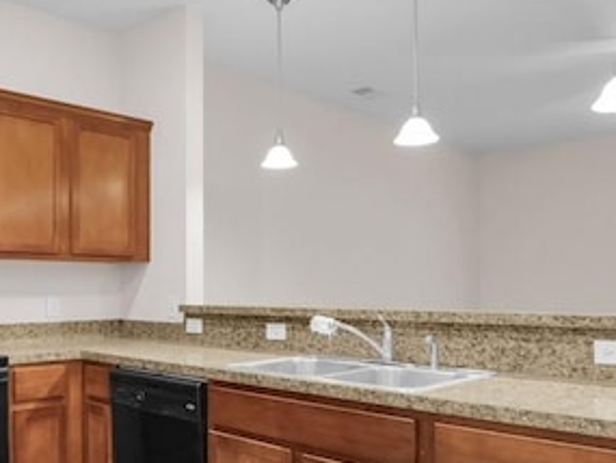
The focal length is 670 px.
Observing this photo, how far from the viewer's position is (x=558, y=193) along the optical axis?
740cm

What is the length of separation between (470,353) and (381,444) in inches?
25.7

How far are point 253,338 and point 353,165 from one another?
3.00 metres

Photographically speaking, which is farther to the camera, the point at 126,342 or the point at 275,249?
the point at 275,249

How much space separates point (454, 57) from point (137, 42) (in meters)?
2.07

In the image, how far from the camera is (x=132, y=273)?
381 cm

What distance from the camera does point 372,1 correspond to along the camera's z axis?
12.1 ft

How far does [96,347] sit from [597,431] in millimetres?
2264

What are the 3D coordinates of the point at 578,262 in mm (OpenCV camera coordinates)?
(2755, 354, 7245)

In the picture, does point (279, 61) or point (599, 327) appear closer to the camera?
point (599, 327)

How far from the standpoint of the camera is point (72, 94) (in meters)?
3.73

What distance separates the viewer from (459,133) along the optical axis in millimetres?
6881

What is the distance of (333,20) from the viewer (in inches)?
154

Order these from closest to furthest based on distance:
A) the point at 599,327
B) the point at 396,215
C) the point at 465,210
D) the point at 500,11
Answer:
1. the point at 599,327
2. the point at 500,11
3. the point at 396,215
4. the point at 465,210

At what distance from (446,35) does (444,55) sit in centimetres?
35

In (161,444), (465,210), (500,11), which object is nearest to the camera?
(161,444)

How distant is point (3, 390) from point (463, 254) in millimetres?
5788

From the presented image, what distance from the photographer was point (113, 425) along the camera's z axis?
281cm

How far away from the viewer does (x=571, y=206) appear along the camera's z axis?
7308mm

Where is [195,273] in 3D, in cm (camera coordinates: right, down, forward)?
(-62, 24, 360)

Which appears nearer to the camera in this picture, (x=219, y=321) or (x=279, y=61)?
(x=219, y=321)

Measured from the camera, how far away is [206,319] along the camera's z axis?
11.1 feet

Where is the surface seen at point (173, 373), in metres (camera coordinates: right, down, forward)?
(-0.53, 0.56, 2.57)
